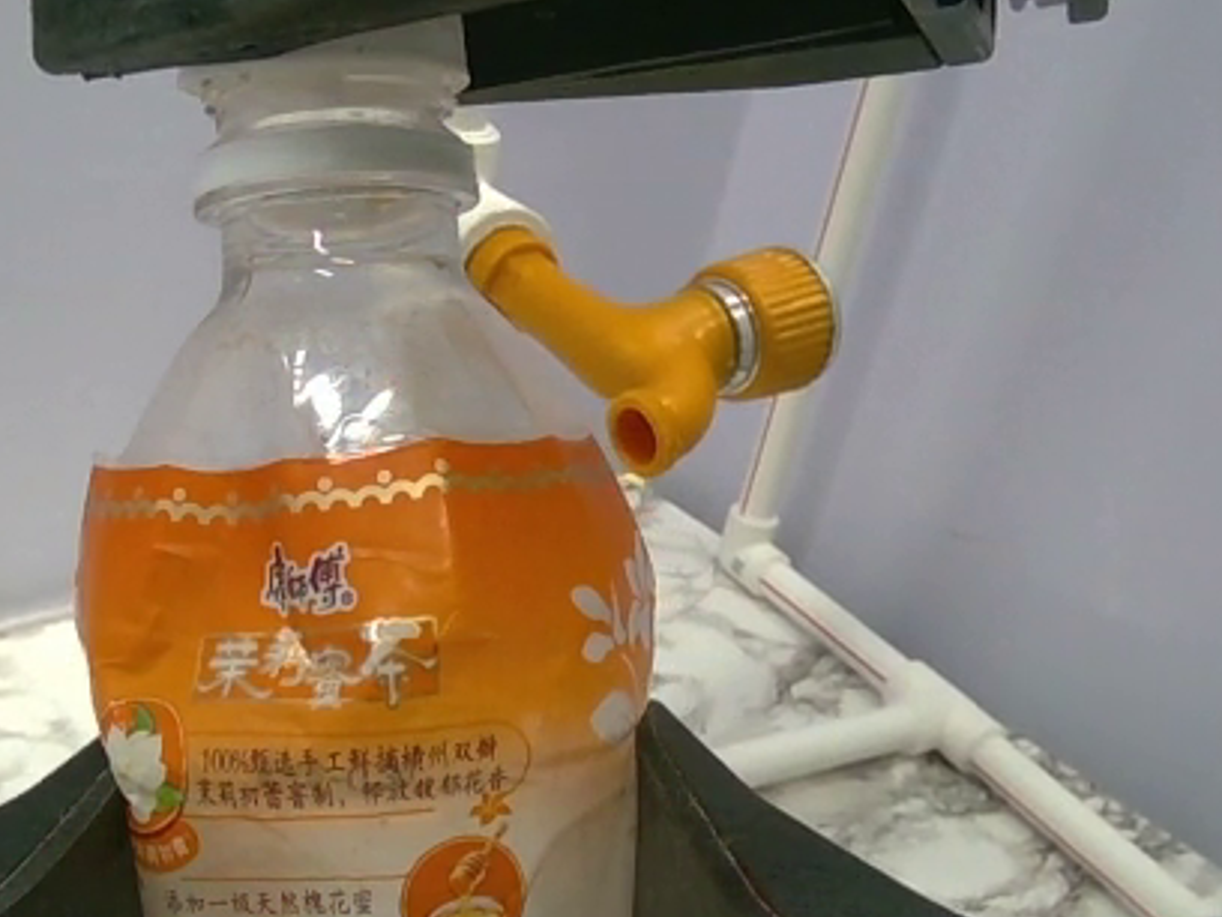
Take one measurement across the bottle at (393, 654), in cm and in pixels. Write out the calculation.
Physical size ≈ 5.5 cm
Opposite edges: (88, 654), (648, 654)
Size in pixels = 648 − 88 = 560 px
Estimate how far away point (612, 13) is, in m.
0.127
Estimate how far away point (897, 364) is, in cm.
76.9
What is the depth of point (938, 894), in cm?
57.6
